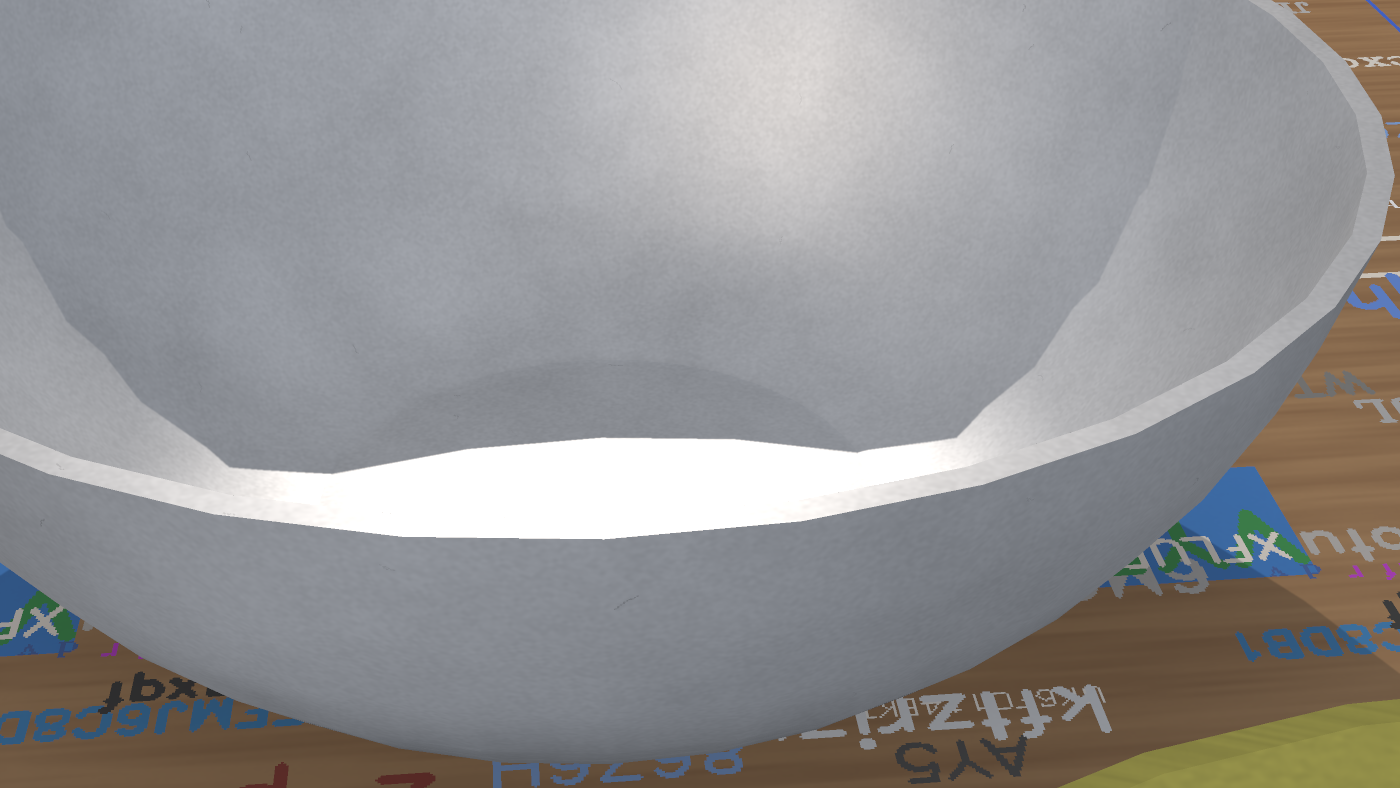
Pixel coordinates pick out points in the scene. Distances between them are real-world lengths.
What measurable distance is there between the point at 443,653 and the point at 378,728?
0.027m

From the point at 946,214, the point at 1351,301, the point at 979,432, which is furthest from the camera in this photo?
the point at 1351,301

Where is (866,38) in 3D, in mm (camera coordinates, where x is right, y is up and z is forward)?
(27, 58, 324)

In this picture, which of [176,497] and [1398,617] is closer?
[176,497]

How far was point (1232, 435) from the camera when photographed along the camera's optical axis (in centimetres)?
19.9

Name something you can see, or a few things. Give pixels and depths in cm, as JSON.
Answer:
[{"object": "bowl", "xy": [642, 338], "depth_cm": 31.9}]

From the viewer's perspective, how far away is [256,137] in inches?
12.38

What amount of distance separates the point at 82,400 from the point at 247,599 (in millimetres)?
104

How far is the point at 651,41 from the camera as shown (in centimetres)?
33.4

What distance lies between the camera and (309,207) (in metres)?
0.317

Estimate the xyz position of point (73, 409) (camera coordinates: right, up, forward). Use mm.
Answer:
(-84, -2, 269)

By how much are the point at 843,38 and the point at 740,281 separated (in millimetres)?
43

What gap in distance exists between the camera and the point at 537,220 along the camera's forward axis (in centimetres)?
32.9

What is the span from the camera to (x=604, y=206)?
0.331 metres

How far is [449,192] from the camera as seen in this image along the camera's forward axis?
1.073 feet

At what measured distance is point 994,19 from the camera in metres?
0.312

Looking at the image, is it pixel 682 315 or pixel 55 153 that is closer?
pixel 55 153

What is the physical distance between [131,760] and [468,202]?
0.118 m
